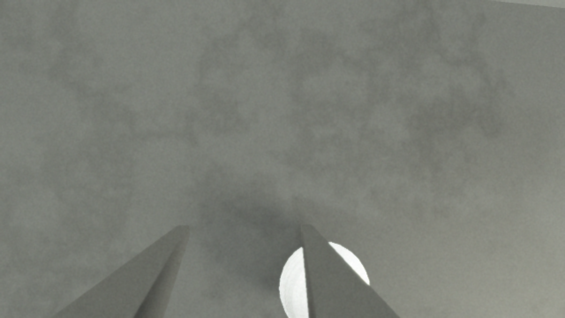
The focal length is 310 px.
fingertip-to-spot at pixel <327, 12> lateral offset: Right 3.7 cm
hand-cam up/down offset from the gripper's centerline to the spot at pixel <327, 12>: Up 6.3 cm
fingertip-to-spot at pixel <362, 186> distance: 8.8 cm
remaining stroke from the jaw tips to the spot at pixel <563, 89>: 10.7 cm
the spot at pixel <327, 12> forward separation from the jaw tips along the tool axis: 10.4 cm
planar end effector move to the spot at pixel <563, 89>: Right 18.4 cm; up 2.1 cm
